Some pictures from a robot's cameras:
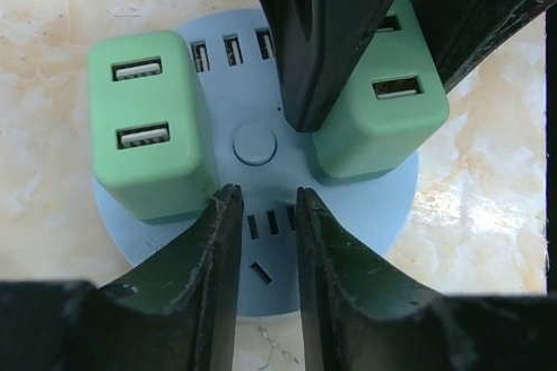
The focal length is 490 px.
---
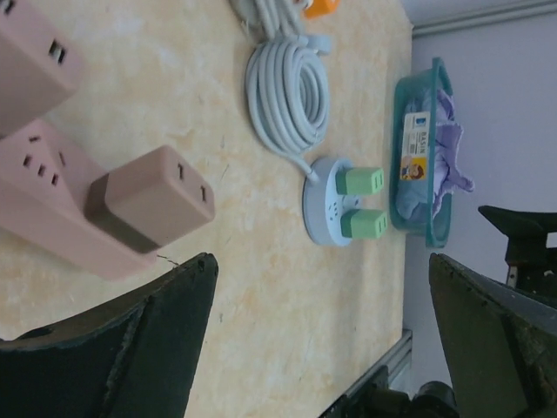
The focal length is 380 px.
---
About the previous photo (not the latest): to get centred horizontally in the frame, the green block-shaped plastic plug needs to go right.
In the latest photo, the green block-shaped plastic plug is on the right.
